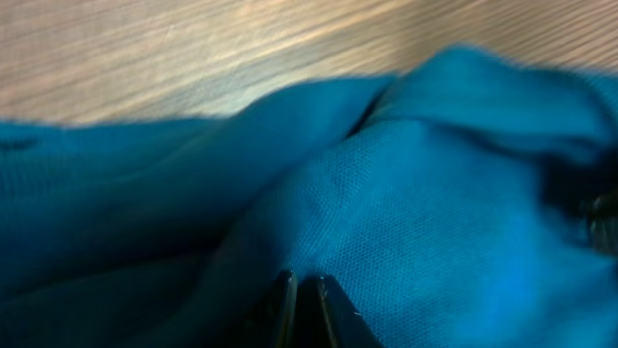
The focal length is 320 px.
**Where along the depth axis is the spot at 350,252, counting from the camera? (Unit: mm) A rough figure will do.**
106 millimetres

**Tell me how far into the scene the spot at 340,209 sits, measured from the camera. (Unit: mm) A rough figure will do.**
105 millimetres

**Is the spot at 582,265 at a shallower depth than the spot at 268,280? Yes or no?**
No

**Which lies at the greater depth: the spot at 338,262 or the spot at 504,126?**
The spot at 504,126

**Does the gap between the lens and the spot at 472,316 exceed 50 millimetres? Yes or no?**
Yes

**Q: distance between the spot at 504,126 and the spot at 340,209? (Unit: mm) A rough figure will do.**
76 millimetres

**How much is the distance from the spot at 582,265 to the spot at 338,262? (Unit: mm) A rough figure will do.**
113 millimetres

